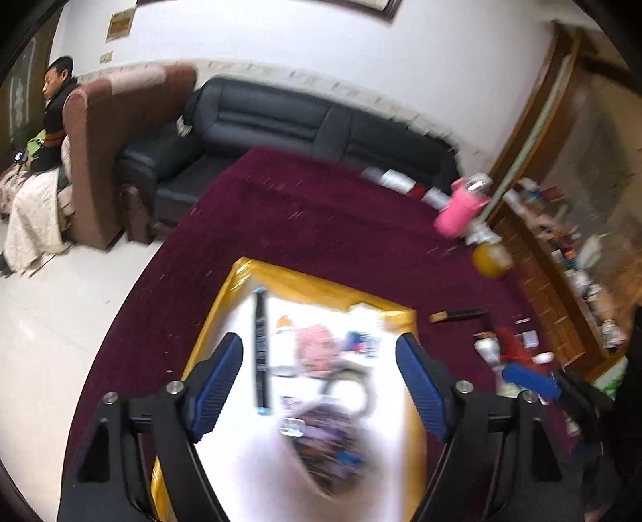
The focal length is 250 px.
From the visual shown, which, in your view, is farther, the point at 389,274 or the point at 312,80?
the point at 312,80

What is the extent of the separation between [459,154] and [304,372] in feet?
6.54

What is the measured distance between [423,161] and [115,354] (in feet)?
5.66

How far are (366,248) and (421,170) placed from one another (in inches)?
51.84

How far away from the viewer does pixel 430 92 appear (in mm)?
1251

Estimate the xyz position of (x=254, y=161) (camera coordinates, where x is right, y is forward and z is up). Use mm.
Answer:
(-163, 552, 268)

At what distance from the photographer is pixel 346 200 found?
551mm

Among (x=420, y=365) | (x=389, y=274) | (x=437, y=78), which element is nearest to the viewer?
(x=420, y=365)

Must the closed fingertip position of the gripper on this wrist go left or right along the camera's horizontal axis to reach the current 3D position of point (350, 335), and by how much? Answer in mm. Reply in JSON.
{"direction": "right", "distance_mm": 34}

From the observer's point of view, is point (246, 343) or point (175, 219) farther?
point (175, 219)

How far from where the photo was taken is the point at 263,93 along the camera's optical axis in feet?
3.77

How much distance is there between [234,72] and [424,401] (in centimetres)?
187.8

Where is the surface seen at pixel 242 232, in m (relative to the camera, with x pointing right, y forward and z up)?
(-0.123, 0.374, 0.060)

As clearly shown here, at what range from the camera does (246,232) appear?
14.81 inches

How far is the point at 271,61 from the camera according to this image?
115.9cm

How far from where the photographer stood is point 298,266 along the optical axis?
366 mm

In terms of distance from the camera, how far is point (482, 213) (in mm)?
1531

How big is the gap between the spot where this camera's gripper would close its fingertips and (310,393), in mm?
145

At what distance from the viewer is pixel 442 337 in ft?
1.18

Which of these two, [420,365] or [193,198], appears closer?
[420,365]

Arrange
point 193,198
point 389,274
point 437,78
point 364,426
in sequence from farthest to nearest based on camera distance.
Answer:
1. point 437,78
2. point 193,198
3. point 389,274
4. point 364,426

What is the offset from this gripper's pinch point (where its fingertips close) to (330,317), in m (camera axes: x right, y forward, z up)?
(0.012, 0.169, -0.023)

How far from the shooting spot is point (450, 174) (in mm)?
1415

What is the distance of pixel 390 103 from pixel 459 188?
123.1 centimetres

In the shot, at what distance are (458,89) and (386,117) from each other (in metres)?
0.63

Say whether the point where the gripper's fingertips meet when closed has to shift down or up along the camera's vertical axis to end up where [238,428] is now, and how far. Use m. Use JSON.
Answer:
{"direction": "down", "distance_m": 0.116}

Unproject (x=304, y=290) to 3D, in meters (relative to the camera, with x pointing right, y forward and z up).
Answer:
(-0.019, 0.296, -0.024)
